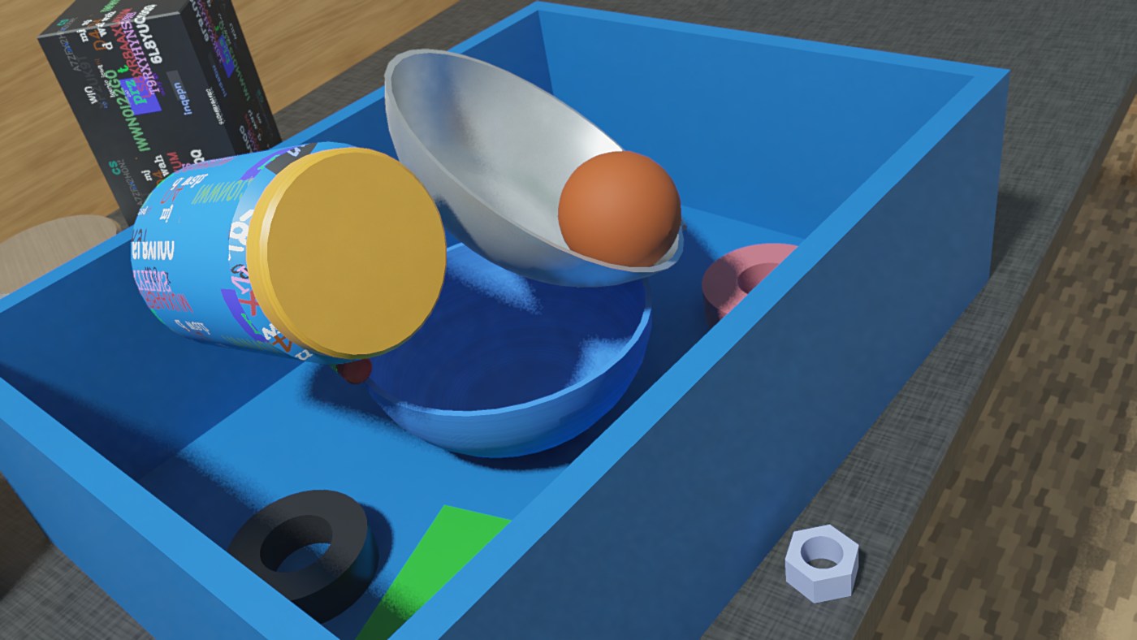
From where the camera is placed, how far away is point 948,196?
46.1cm

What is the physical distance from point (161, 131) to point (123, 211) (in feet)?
0.180

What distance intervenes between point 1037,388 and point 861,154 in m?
0.955

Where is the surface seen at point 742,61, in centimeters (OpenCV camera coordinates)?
(9.5, -14.1, 55.7)

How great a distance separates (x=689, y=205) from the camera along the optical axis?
0.645 m

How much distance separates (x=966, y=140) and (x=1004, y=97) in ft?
0.136

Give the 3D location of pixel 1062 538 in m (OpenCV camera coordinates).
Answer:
(0.561, 0.248, 1.159)

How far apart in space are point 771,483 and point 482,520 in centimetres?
12.9

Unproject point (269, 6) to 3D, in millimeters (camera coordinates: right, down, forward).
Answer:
(-268, -280, 913)

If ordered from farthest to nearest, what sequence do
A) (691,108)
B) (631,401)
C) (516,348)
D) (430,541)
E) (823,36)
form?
1. (823,36)
2. (691,108)
3. (516,348)
4. (631,401)
5. (430,541)

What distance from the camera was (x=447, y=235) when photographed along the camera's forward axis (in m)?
0.637

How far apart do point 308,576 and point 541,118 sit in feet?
0.857

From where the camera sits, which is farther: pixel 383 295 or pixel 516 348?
pixel 516 348

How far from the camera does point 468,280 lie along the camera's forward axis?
54.9 centimetres

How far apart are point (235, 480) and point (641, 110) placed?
12.57 inches

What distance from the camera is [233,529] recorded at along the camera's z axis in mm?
481

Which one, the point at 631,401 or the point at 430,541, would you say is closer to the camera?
the point at 430,541

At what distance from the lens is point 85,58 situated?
489mm

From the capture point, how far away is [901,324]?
18.24 inches

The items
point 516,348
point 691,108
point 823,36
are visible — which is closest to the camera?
point 516,348

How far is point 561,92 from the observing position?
2.186 ft

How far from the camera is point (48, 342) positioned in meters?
0.464

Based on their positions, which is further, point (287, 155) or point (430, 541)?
point (430, 541)
